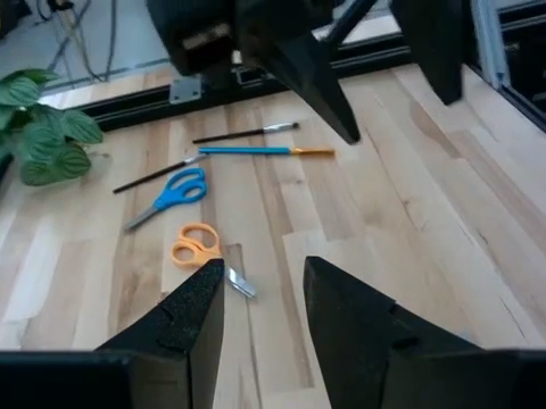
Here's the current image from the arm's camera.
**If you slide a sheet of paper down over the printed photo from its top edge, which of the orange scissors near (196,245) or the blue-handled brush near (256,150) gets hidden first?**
The blue-handled brush.

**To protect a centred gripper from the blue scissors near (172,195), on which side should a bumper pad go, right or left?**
Left.

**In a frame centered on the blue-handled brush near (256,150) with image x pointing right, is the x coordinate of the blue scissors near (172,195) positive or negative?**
Negative.

